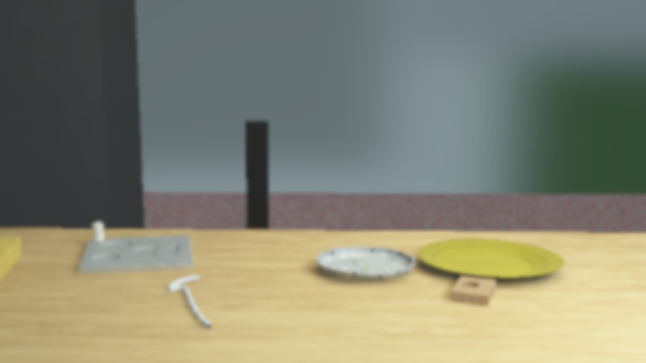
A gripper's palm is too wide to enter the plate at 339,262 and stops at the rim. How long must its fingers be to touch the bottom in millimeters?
13 mm
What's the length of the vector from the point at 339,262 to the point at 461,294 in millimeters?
213 mm
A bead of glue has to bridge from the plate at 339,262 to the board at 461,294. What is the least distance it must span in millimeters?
67 mm
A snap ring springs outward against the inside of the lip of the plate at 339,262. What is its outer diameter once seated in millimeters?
131 mm
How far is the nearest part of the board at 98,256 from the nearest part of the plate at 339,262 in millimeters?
171 mm
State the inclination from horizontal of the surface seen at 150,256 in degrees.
1°
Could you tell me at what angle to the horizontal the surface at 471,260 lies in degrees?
3°
